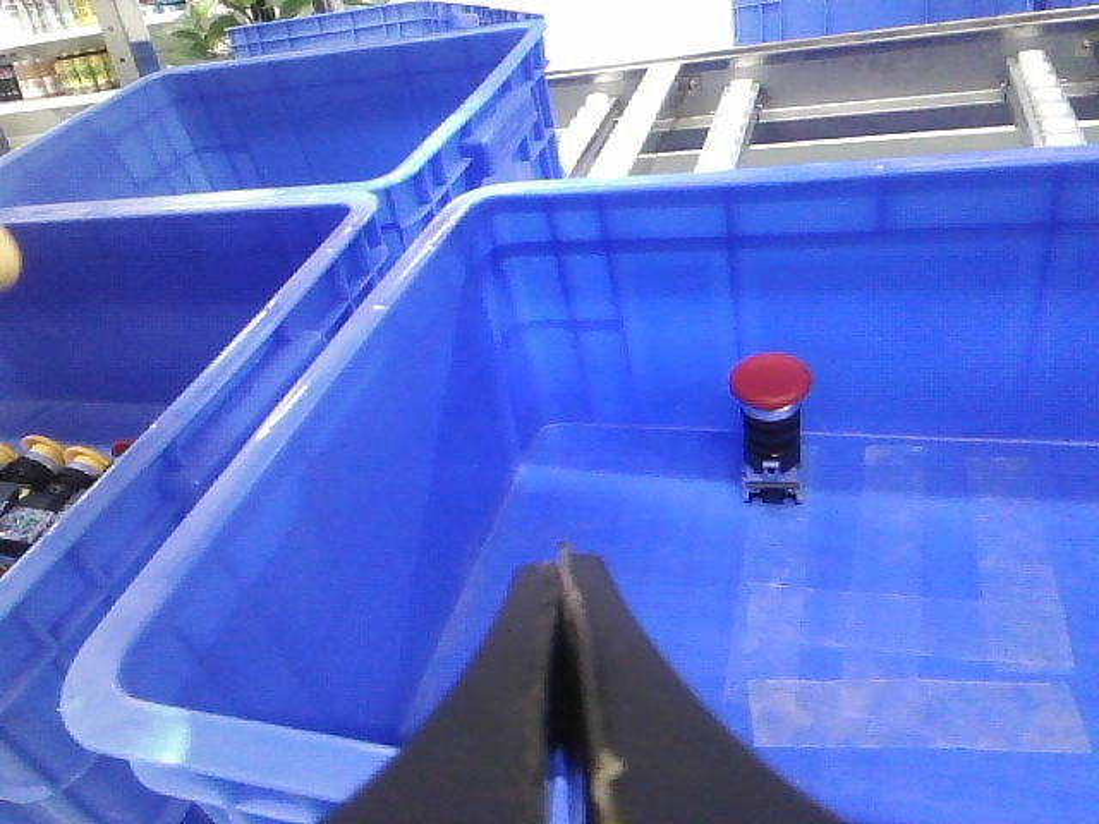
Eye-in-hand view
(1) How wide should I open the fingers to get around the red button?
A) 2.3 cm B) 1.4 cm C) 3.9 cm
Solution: C) 3.9 cm
